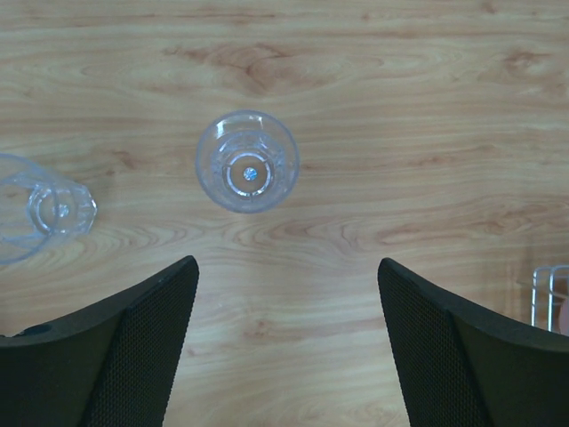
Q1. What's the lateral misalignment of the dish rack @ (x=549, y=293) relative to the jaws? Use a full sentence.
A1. Relative to the jaws, the side-to-side position of the dish rack is 30.5 cm right.

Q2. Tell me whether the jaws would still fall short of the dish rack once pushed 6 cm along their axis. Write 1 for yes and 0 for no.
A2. 1

